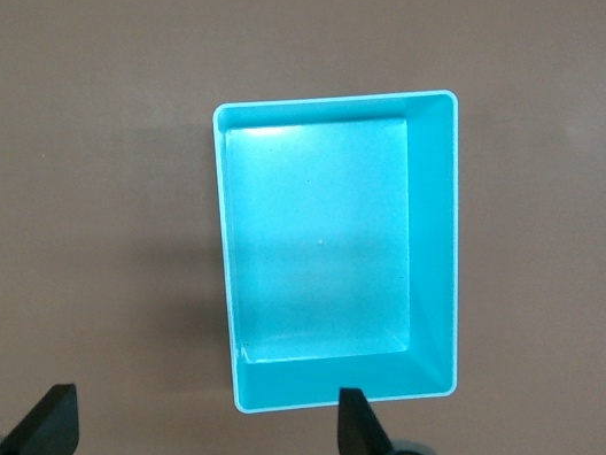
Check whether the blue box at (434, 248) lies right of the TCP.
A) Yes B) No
A
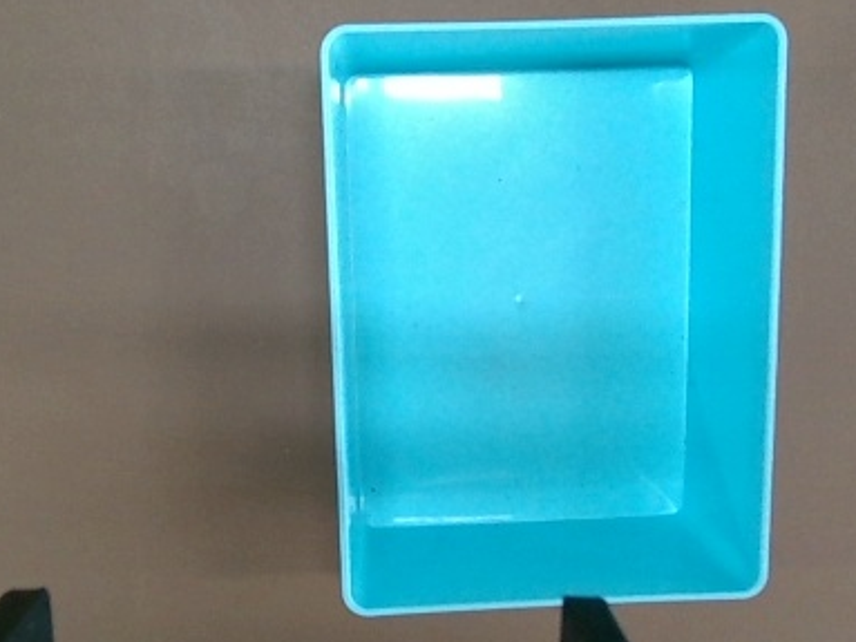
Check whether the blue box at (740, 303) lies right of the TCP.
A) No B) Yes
B
